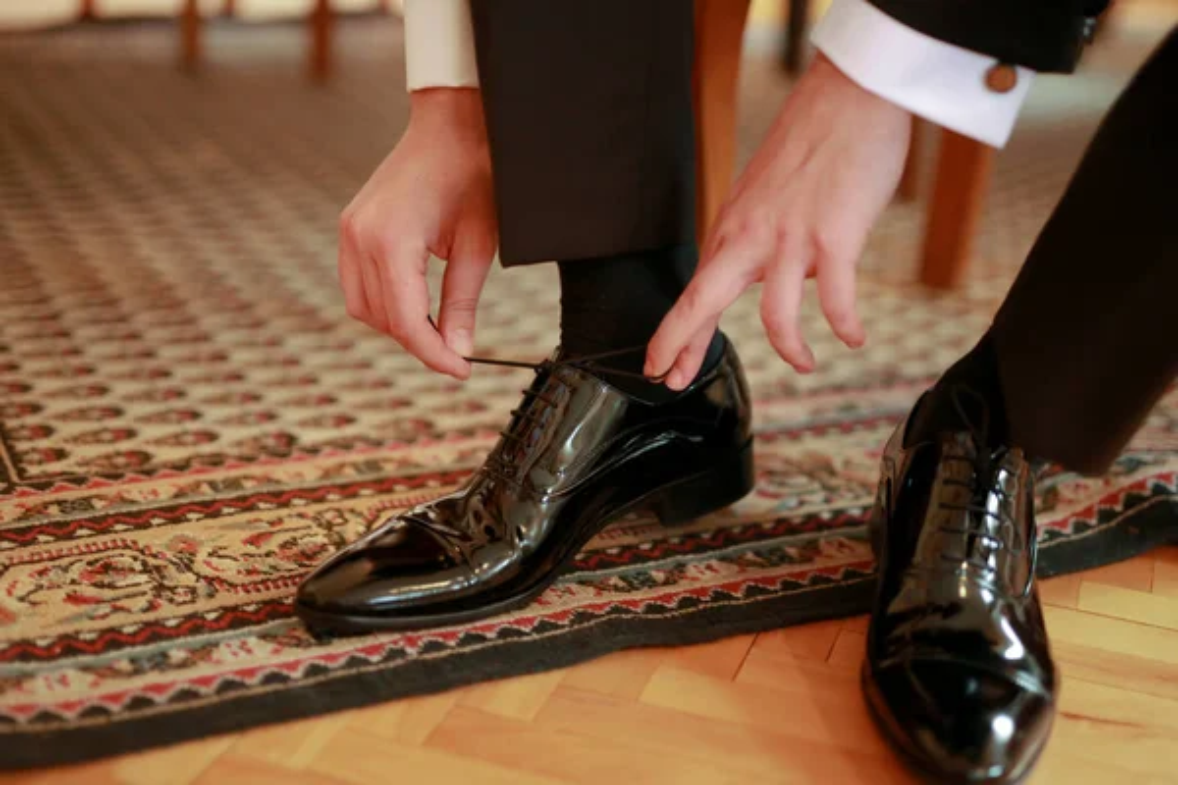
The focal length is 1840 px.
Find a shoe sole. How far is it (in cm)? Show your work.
Location: (660, 503)
Endpoints: (315, 632), (754, 475)
Size in the image = sqrt((754 - 315)^2 + (632 - 475)^2) = 466 px
True size ≈ 27.1 cm
Distance from the camera = focal length * true size / size in the image = 1840 * 27.1 / 466 = 107.0 cm
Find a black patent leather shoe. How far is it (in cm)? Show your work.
Location: (542, 499)
Endpoints: (307, 621), (747, 393)
Size in the image = sqrt((747 - 307)^2 + (621 - 393)^2) = 496 px
True size ≈ 26.4 cm
Distance from the camera = focal length * true size / size in the image = 1840 * 26.4 / 496 = 97.9 cm
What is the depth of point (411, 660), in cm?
91.4
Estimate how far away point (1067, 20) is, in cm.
84.8
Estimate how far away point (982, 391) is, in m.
0.957
